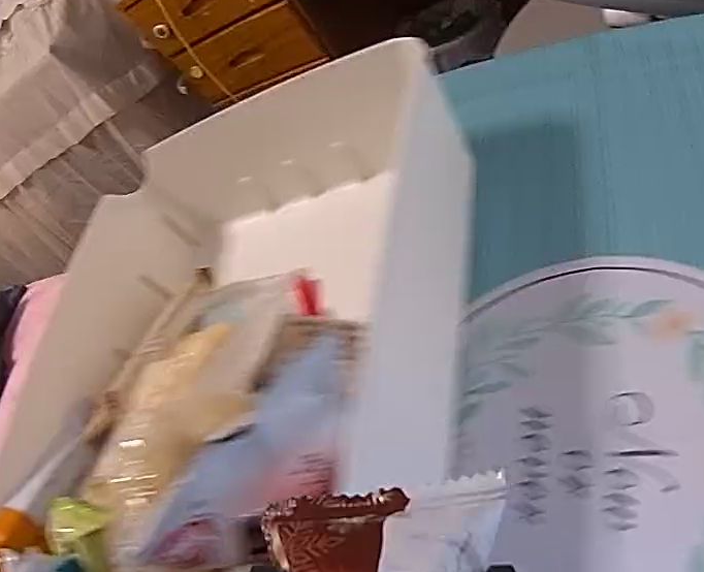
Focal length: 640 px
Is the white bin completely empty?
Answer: No, it has items inside.
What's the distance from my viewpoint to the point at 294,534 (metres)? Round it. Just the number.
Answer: 0.12
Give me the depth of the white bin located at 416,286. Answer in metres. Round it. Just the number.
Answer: 0.25
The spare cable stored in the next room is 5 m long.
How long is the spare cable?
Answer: 5 m
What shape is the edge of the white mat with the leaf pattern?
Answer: The visible edge of the mat is curved, like part of a circle.
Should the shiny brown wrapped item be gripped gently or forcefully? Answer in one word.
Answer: Gently
